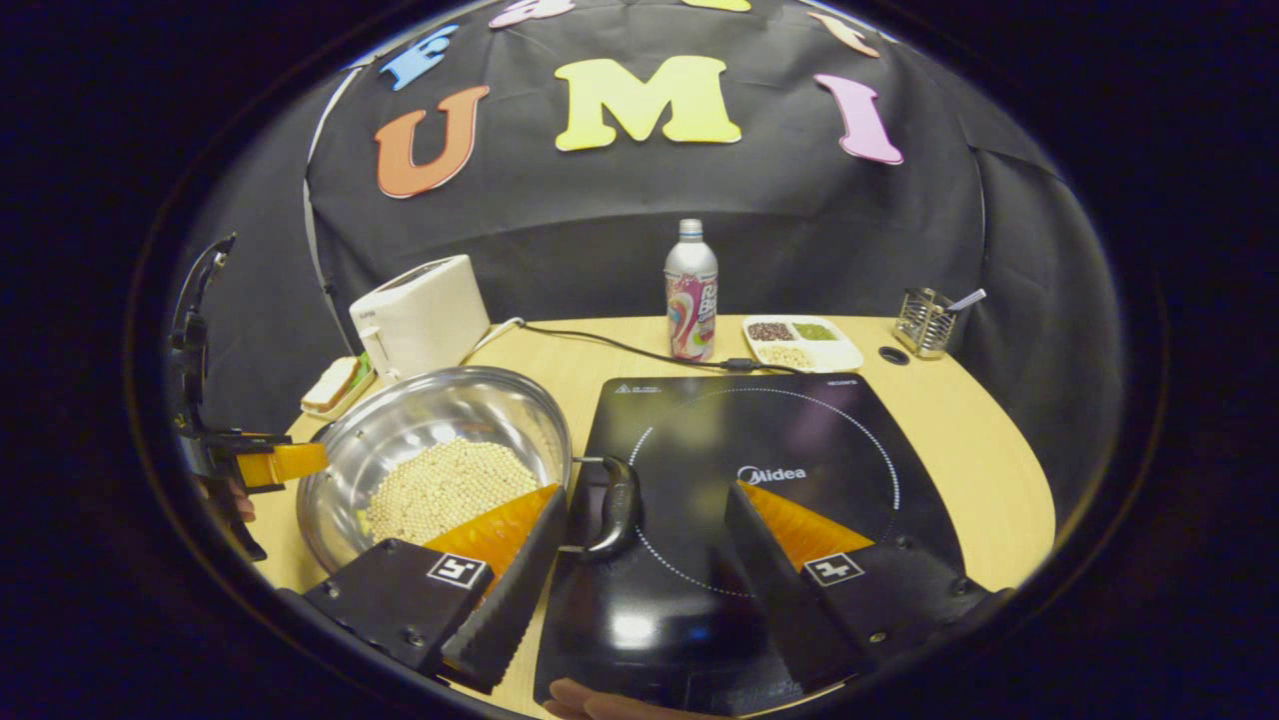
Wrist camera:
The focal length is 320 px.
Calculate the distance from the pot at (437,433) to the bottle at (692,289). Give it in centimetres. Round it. 33 cm.
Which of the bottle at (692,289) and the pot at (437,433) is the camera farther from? The bottle.
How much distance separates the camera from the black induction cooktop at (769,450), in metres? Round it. 0.22 m.
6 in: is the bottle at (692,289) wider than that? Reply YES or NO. NO.
